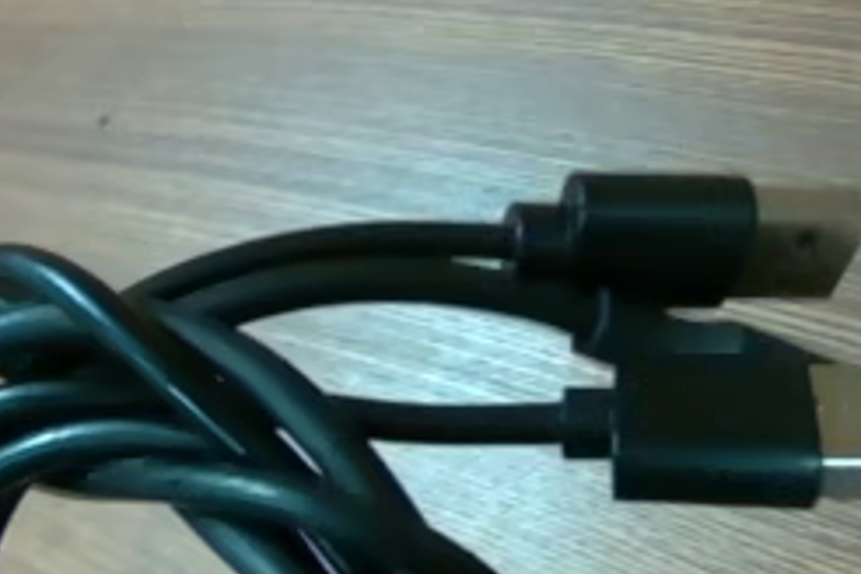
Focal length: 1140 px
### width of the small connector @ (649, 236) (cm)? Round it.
Roughly 1 cm.

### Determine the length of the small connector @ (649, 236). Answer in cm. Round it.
Somewhere around 3 cm.

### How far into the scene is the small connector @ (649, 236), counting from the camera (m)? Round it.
Roughly 0.10 m.

